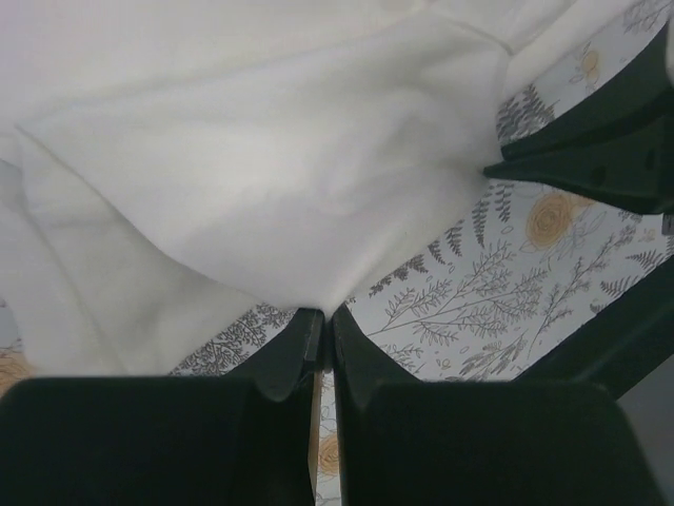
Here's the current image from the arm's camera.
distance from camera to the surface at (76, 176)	167 millimetres
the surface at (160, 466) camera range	29 millimetres
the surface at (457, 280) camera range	268 millimetres
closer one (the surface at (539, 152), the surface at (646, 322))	The surface at (539, 152)
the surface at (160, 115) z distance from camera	169 millimetres
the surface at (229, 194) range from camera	180 millimetres
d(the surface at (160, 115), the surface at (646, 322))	424 millimetres
